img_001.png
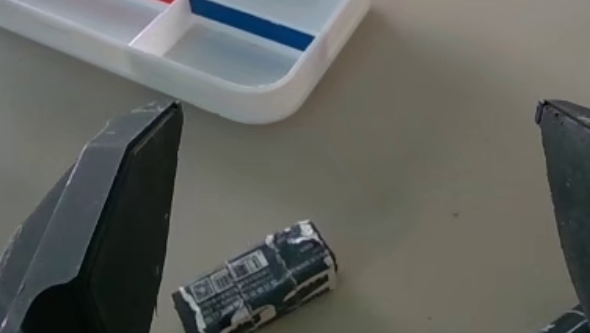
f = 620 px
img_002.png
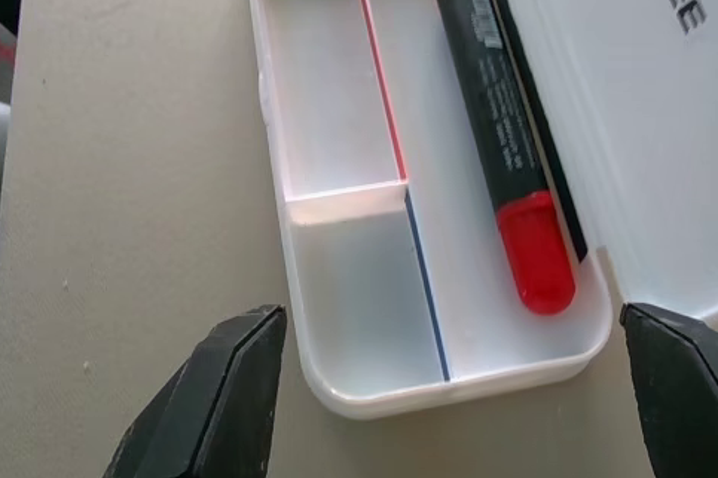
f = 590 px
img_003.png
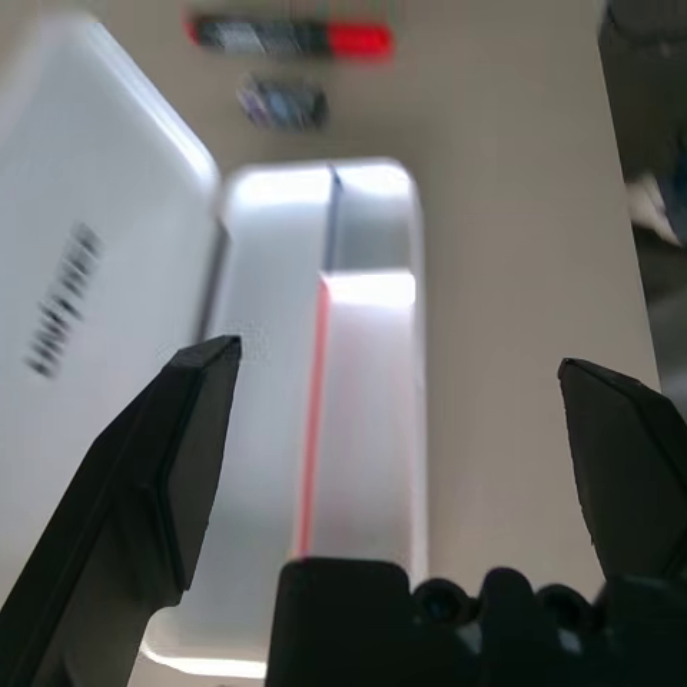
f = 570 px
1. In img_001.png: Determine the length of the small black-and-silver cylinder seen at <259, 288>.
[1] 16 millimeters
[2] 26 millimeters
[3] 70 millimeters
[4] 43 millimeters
[4]
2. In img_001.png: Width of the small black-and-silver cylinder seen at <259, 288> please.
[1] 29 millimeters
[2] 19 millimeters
[2]
